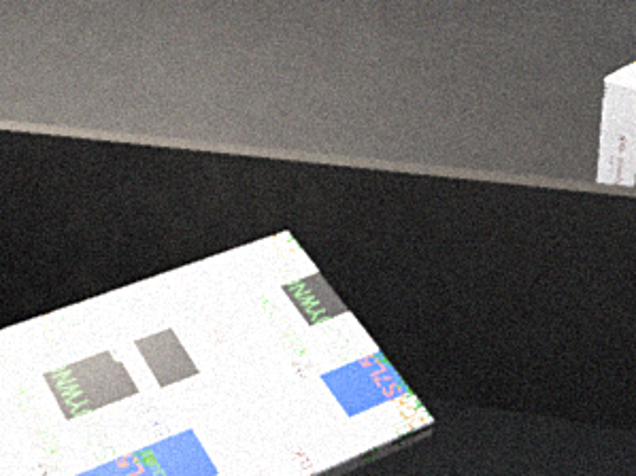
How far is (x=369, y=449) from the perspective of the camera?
0.604m

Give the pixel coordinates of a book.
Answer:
[149, 419]

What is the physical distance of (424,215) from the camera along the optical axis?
74.1 centimetres

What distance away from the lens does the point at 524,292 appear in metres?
0.745

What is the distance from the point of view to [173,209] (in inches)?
31.35

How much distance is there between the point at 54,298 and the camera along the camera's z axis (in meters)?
0.866

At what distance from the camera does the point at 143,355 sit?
639 mm
